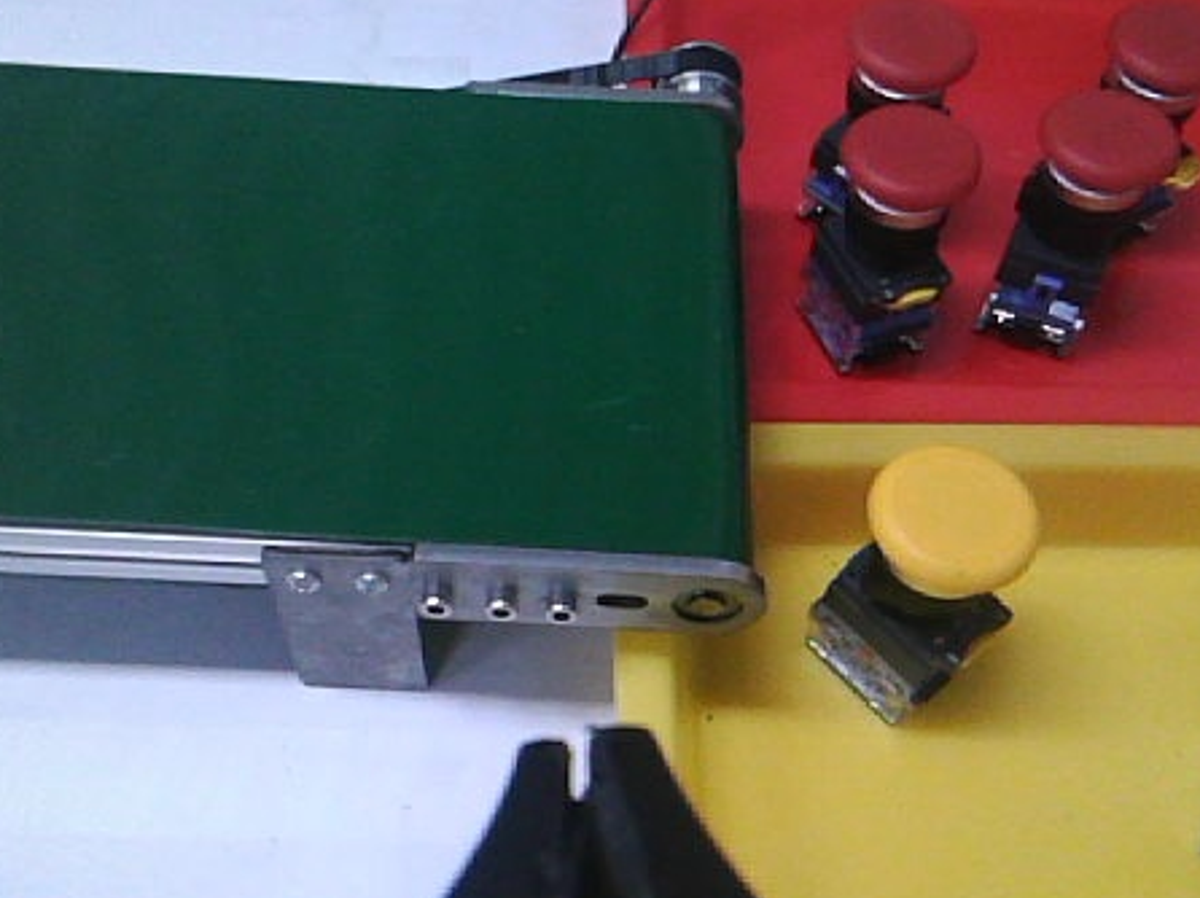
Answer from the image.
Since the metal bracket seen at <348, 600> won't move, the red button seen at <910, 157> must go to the left in the image to meet it.
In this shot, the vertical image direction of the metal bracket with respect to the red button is down.
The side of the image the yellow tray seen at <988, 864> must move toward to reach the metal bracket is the left.
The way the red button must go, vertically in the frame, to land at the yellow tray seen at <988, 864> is down.
